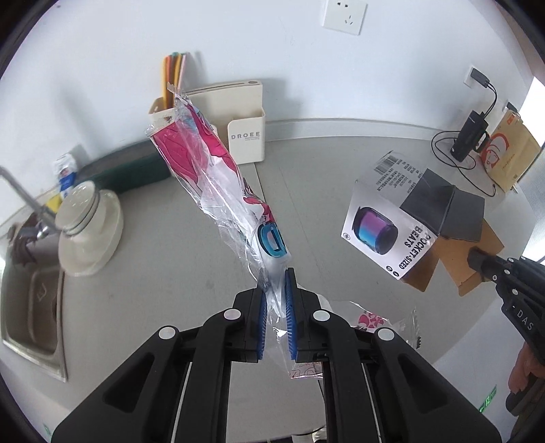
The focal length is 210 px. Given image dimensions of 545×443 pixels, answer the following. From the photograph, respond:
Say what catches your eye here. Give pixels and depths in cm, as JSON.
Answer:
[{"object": "plastic wrapper", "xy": [217, 184], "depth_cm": 9.8}]

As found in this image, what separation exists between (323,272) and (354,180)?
22.7cm

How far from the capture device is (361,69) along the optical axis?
0.359m

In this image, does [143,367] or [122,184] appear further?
[122,184]

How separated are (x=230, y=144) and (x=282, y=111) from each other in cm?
15.9

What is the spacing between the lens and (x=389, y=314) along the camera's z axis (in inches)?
11.18

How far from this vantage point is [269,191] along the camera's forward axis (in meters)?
0.400

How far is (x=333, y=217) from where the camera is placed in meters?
0.376

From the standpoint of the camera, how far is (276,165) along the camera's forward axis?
439 mm

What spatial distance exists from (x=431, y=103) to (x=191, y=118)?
0.742m

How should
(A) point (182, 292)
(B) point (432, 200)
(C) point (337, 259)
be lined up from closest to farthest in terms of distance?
(B) point (432, 200) → (A) point (182, 292) → (C) point (337, 259)

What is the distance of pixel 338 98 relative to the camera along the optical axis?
1.406ft

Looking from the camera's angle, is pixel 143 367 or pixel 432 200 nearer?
pixel 143 367

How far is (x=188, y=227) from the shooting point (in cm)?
35.2

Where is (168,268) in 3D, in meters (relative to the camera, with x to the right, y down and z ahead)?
(-0.176, 0.072, 0.310)

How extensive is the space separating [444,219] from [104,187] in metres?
0.559

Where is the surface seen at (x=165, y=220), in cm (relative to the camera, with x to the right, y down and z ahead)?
(-20.7, -0.8, 35.6)

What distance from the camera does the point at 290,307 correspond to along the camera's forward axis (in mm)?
82
